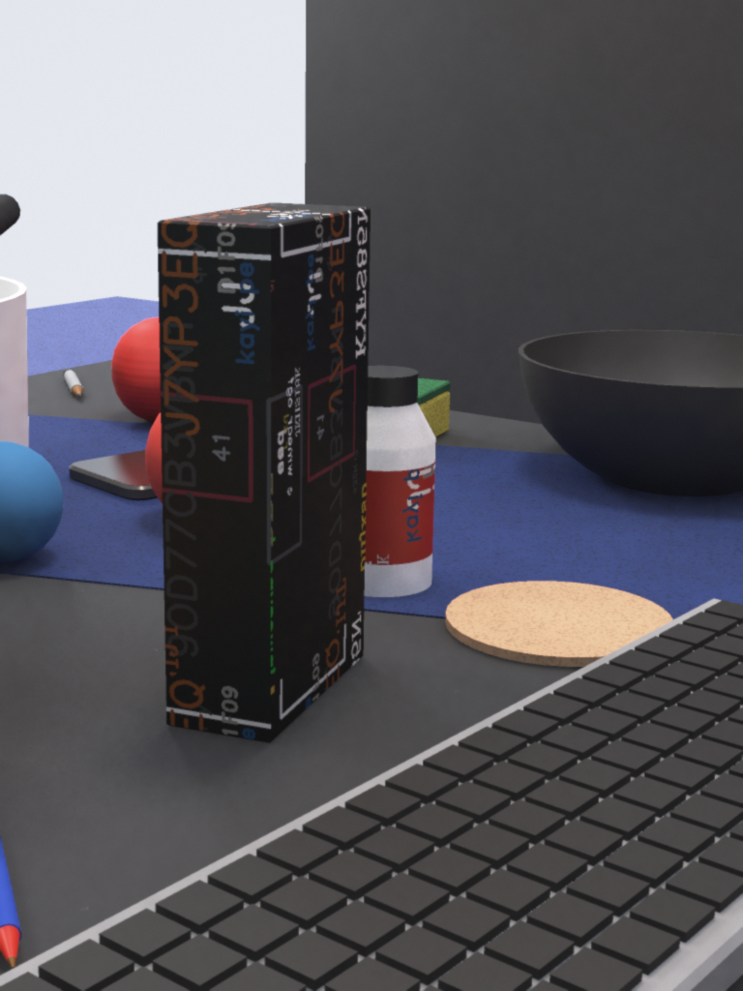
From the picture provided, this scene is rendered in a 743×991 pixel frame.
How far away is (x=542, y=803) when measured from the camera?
455 millimetres

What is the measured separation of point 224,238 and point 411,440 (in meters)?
0.198

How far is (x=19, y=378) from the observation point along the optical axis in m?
0.782

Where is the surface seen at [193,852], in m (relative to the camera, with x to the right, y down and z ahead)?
(-0.053, 0.106, 0.459)

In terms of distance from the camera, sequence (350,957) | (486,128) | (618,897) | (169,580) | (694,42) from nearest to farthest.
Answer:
(350,957), (618,897), (169,580), (694,42), (486,128)

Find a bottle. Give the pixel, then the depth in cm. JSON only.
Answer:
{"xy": [398, 486], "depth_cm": 67.3}

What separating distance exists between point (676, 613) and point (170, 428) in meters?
0.263

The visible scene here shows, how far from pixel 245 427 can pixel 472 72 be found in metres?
0.896

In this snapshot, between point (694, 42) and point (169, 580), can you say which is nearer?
point (169, 580)

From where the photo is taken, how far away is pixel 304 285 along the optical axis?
1.703ft

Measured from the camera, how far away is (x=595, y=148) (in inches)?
50.27

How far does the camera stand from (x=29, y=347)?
223.94 inches

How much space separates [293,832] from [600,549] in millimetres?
362

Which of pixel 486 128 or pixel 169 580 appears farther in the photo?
pixel 486 128

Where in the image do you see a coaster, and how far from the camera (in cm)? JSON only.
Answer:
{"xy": [551, 621], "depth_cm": 64.6}

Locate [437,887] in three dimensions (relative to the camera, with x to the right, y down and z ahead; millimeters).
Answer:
(17, 103, 405)

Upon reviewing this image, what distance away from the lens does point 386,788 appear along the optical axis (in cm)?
46.2

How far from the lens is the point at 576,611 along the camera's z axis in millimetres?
660

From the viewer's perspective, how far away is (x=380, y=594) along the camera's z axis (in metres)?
0.685
